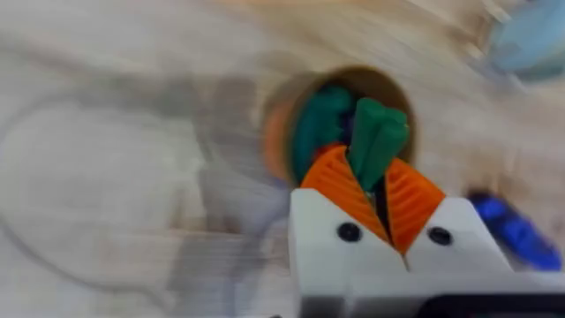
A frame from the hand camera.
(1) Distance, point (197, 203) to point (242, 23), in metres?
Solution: 0.194
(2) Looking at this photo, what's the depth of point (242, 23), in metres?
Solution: 0.337
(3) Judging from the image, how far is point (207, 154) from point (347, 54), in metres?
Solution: 0.203
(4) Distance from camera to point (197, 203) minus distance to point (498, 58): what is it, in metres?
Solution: -0.135
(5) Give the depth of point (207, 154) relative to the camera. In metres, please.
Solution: 0.335
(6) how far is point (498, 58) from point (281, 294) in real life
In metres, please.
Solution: 0.448
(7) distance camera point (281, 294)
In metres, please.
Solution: 0.364
